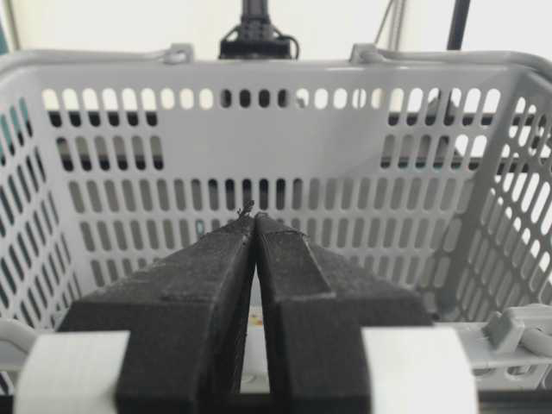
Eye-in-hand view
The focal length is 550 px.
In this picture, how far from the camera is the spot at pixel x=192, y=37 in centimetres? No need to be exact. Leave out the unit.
120
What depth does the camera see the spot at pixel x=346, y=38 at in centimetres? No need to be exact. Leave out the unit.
120
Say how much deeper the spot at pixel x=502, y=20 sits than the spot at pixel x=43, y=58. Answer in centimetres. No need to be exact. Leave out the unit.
87
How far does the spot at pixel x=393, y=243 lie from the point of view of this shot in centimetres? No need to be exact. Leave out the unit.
56
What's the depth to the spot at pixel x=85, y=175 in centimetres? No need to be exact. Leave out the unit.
50
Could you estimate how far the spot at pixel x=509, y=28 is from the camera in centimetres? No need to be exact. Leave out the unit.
129
